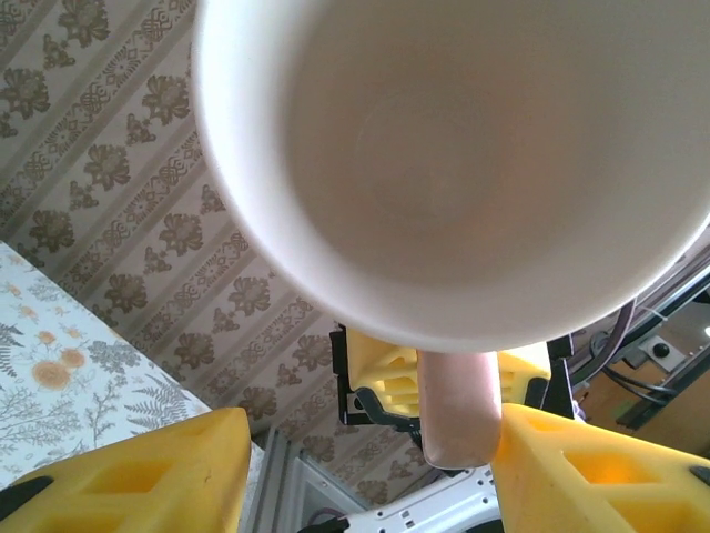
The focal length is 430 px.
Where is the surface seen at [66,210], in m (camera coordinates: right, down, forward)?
(-0.441, -0.085, 0.644)

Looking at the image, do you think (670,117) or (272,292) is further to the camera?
(272,292)

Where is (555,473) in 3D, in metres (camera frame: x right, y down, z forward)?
(0.029, 0.030, 0.062)

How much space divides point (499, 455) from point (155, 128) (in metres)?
0.663

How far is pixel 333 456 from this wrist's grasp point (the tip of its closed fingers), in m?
0.755

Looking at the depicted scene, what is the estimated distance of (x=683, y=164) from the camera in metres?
0.064

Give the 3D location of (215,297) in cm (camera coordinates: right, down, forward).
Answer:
(-22.8, 4.7, 68.7)

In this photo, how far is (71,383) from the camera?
1.674ft

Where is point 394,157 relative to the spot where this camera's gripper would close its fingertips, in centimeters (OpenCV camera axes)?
(0.8, -6.3, 2.0)

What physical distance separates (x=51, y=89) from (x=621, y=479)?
2.504 ft

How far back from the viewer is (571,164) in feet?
0.278

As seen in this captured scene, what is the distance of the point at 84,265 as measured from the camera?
66.8 centimetres

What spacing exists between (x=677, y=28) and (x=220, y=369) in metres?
0.743

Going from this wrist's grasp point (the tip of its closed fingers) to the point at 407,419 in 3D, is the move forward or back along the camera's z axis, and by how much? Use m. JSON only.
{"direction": "forward", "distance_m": 0.058}

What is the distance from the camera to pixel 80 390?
0.512 m

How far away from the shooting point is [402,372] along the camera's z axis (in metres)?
0.117

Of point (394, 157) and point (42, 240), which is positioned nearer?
point (394, 157)

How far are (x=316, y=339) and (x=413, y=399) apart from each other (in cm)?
58.6

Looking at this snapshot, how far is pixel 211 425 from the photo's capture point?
80mm

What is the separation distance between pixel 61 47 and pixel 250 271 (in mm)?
398

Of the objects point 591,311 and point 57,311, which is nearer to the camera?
point 591,311

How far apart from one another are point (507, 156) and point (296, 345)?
0.648m

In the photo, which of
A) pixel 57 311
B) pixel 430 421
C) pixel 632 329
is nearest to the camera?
pixel 430 421

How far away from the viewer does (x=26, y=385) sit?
1.524 feet

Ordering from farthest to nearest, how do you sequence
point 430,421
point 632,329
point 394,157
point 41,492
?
point 632,329, point 394,157, point 430,421, point 41,492

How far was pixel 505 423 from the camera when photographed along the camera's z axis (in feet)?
0.267

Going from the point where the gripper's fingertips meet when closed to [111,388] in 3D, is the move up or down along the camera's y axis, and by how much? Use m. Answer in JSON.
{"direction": "down", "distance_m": 0.121}
